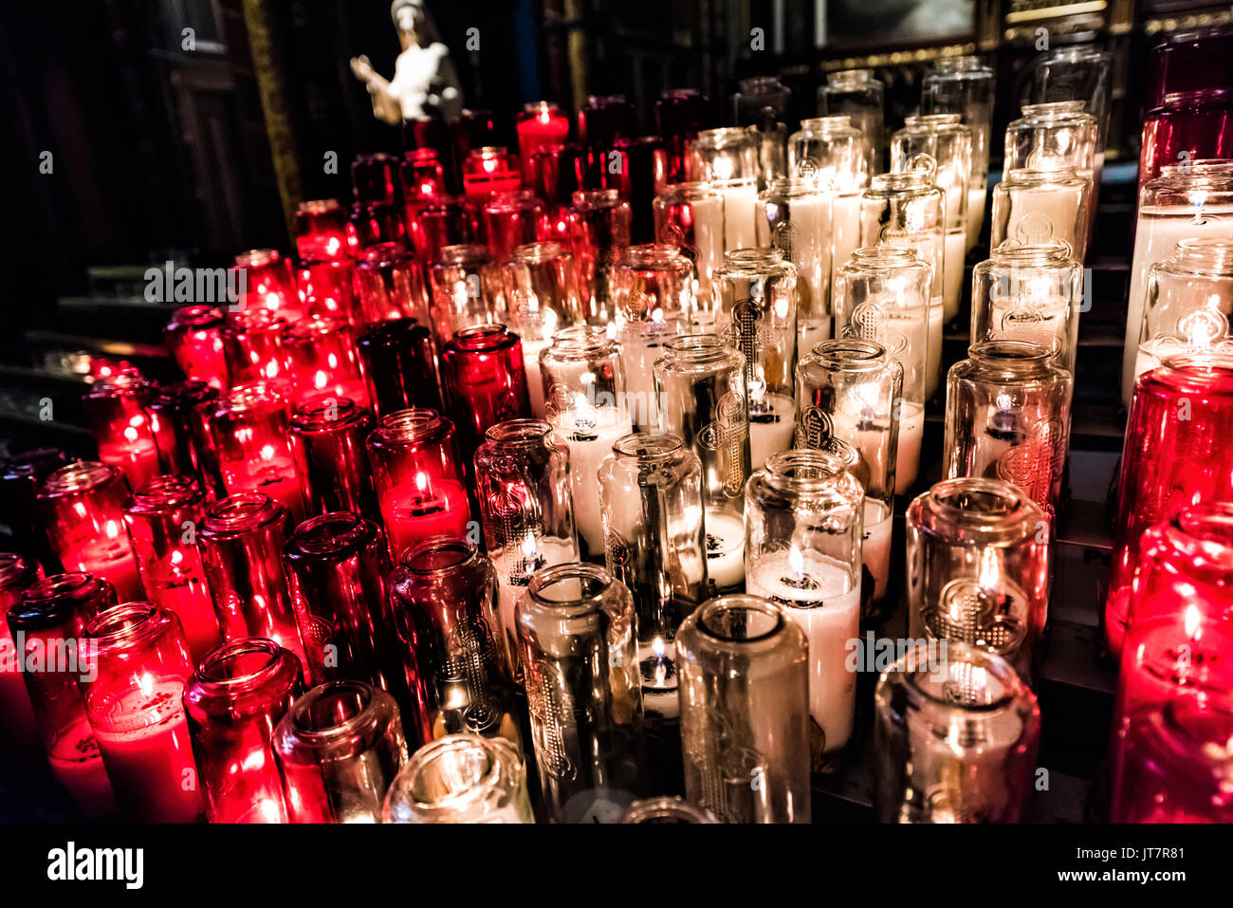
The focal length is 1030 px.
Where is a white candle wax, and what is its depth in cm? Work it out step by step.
Position in the image: (820, 625)
Edge pixels: (793, 549), (850, 736)
Apparent size = sqrt((850 - 793)^2 + (736 - 549)^2) = 195 px
True size ≈ 10.6 cm
Distance = focal length * true size / apparent size = 1030 * 10.6 / 195 = 56.0 cm
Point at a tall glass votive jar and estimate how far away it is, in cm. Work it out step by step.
Position in the image: (812, 574)
Edge pixels: (794, 451), (837, 754)
Apparent size = sqrt((837 - 794)^2 + (754 - 451)^2) = 306 px
True size ≈ 16.7 cm
Distance = focal length * true size / apparent size = 1030 * 16.7 / 306 = 56.2 cm
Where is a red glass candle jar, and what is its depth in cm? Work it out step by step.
Position in the image: (58, 682)
Edge pixels: (50, 579), (82, 818)
Apparent size = sqrt((82 - 50)^2 + (818 - 579)^2) = 241 px
True size ≈ 15.6 cm
Distance = focal length * true size / apparent size = 1030 * 15.6 / 241 = 66.7 cm
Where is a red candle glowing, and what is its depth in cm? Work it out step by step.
Position in the image: (143, 713)
Edge pixels: (126, 604), (160, 822)
Apparent size = sqrt((160 - 126)^2 + (822 - 604)^2) = 221 px
True size ≈ 13.1 cm
Distance = focal length * true size / apparent size = 1030 * 13.1 / 221 = 61.1 cm
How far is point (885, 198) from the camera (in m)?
0.823
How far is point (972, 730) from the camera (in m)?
0.437
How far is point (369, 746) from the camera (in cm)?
51.7
